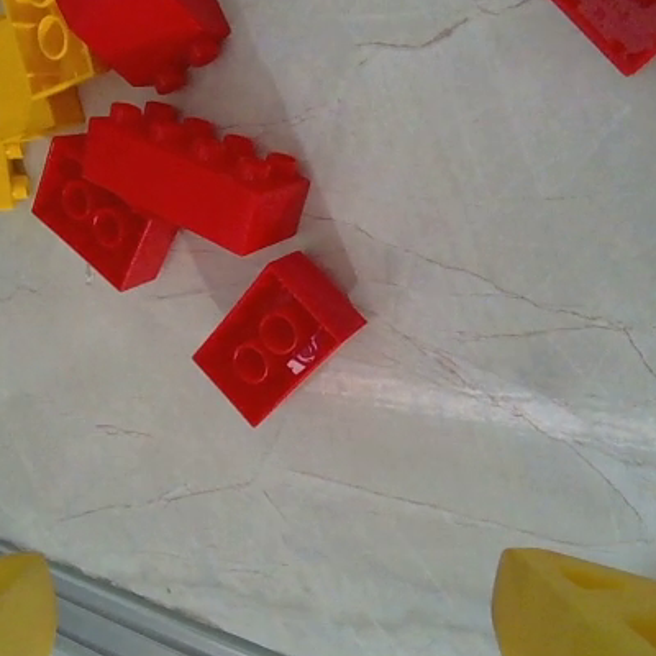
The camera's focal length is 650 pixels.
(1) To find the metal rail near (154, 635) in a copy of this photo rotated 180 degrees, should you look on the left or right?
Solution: Right.
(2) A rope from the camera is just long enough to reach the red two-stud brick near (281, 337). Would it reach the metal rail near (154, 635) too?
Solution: No.
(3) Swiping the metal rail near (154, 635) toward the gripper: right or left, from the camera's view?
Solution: Right.
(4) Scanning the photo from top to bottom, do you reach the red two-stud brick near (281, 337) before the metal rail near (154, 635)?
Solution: Yes.
